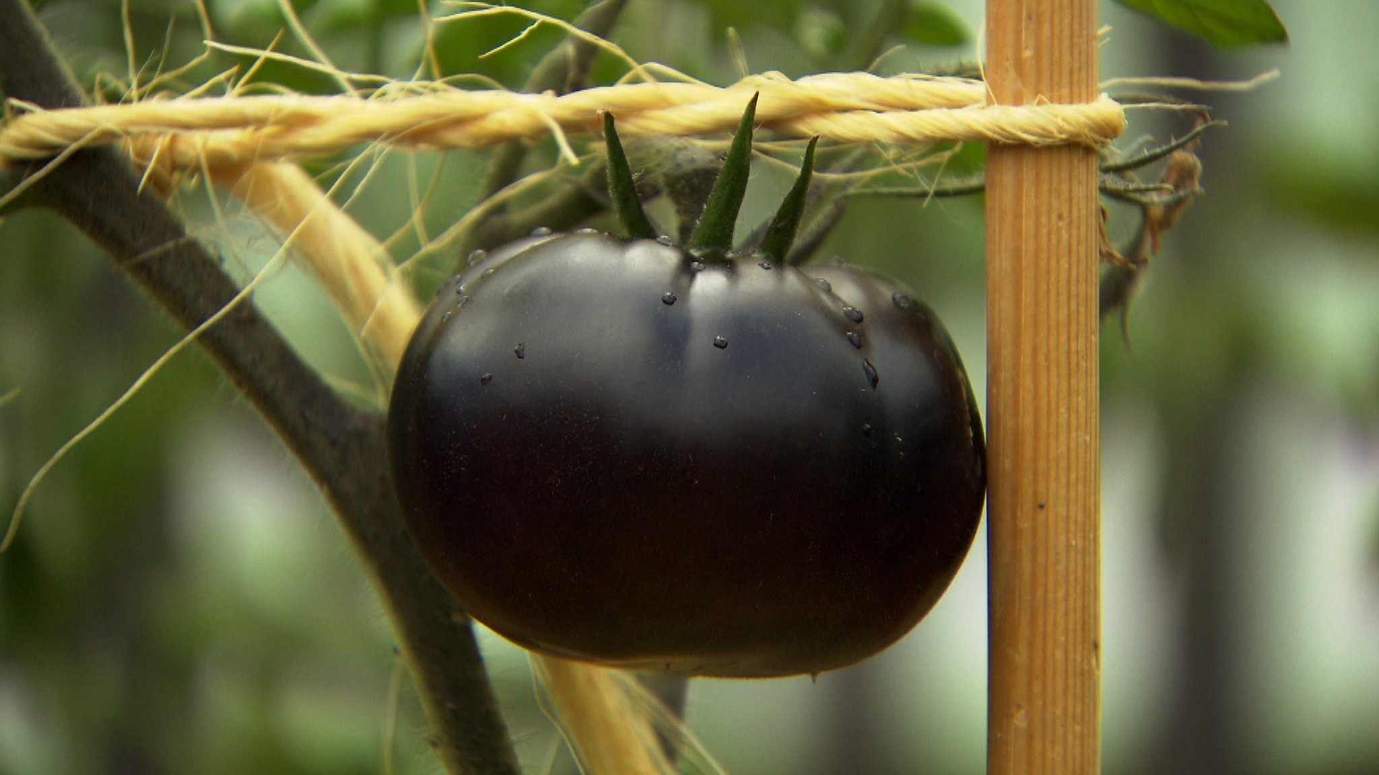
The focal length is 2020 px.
how long is the black tomato seen at (687,454)
A rough figure will do. Answer: About 64 mm
Estimate the camera's range to the black tomato seen at (687,454). A rough figure will do. Answer: About 211 mm
